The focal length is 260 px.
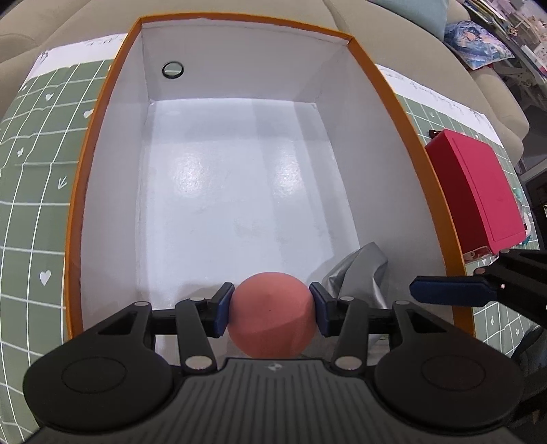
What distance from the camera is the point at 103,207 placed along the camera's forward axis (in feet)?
0.398

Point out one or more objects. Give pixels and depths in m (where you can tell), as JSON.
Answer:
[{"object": "pink foam ball", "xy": [271, 314], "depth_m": 0.118}, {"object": "grey soft pouch", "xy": [359, 273]}, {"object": "green grid mat", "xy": [30, 164]}]

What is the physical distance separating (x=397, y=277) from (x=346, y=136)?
0.151 metres

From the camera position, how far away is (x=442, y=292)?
0.123 meters

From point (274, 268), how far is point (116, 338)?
0.163m

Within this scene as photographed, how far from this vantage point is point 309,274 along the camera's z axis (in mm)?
223

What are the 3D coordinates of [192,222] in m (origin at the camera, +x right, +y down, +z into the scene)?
(-0.071, -0.005, 0.212)

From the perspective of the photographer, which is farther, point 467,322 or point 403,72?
point 403,72

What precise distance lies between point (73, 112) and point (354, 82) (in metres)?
0.326

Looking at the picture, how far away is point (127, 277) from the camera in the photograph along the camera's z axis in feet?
0.526

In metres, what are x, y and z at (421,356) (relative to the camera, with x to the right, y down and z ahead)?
(0.040, 0.035, 0.055)

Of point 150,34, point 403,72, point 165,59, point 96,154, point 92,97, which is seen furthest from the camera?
point 403,72

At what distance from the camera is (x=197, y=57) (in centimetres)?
20.4

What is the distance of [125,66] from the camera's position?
0.447 feet

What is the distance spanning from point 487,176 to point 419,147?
10.0 cm

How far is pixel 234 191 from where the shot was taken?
232 millimetres

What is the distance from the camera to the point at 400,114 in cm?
17.0

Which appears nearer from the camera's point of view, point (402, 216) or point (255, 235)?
point (402, 216)
